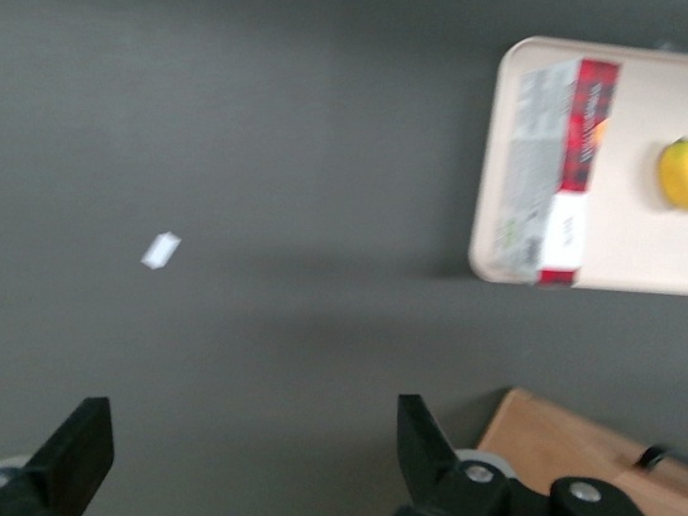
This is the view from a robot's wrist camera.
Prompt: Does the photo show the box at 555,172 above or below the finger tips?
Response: In the photo, the box at 555,172 is above the finger tips.

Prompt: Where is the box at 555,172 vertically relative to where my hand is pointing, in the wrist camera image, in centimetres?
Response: That's 6.7 centimetres up, gripper frame.

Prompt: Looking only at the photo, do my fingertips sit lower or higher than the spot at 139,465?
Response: The fingertips are higher in the photo.

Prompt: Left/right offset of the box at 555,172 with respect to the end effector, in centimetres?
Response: Should be 27.2 centimetres to the right.

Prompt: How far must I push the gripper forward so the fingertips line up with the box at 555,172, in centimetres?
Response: Roughly 31.9 centimetres.

